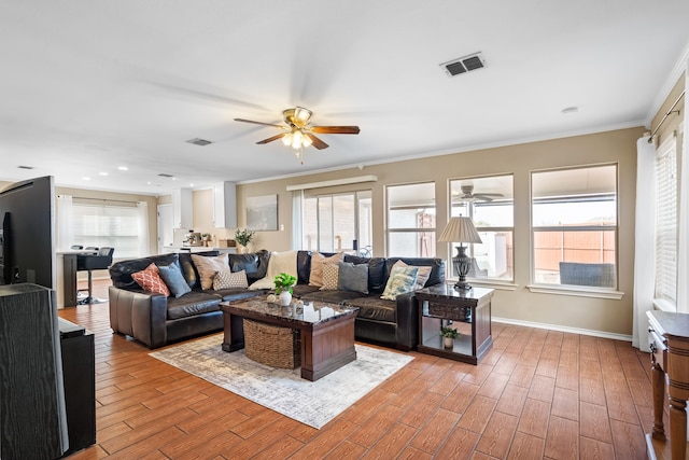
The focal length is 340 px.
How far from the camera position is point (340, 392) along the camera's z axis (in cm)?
263

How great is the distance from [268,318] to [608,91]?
3.71 meters

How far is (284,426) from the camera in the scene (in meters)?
2.19

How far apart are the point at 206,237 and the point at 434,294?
23.9 feet

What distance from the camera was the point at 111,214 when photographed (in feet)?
31.4

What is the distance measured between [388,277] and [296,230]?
3378mm

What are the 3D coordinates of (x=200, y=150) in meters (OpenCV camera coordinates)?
(-2.18, -1.21, 5.18)

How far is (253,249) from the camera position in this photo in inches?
323

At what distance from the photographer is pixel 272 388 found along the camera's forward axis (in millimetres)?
2705

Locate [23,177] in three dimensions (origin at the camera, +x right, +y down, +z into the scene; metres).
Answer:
(-6.81, -1.12, 7.24)

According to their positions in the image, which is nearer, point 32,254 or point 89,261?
point 32,254

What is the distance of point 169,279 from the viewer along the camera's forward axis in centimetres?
416

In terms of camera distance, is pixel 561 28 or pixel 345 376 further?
pixel 345 376

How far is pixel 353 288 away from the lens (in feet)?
14.5

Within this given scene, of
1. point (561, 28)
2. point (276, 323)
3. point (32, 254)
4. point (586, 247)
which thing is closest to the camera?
point (32, 254)

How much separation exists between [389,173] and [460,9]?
13.2 feet

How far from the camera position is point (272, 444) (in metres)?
2.01

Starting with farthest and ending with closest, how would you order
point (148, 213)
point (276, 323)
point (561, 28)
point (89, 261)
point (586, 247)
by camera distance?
point (148, 213) > point (89, 261) > point (586, 247) > point (276, 323) > point (561, 28)

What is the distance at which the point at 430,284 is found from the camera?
4172 mm

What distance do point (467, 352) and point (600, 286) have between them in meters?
2.19

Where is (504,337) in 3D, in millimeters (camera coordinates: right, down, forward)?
(1918, 1291, 4102)

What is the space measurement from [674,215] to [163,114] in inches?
199

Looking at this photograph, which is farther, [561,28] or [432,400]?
[432,400]
